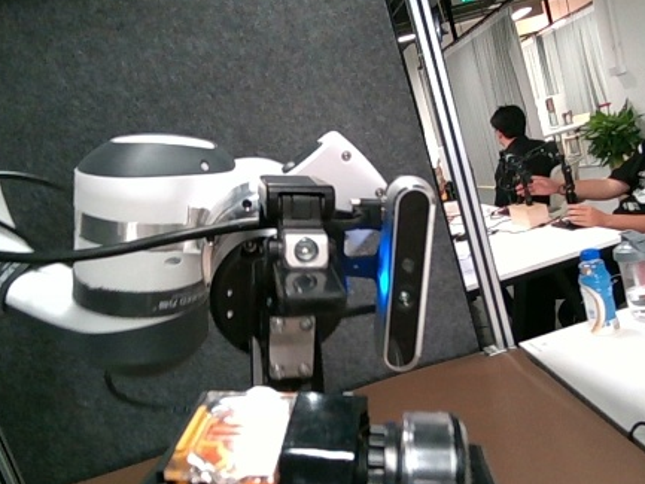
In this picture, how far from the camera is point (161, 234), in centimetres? 31.8 cm from the camera.
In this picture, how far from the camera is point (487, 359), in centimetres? 131.9 cm from the camera.
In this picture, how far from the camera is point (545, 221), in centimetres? 258.4 cm from the camera.
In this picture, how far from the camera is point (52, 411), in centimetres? 135.6 cm from the camera.
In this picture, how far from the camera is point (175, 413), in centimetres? 137.8 cm from the camera.
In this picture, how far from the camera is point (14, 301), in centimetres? 36.6 cm from the camera.
